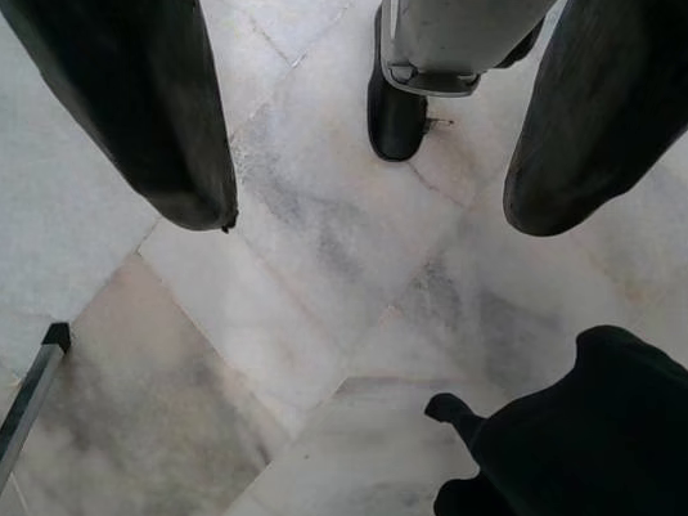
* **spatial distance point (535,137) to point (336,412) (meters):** 0.613
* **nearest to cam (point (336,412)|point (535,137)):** point (535,137)
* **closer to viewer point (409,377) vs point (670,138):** point (670,138)
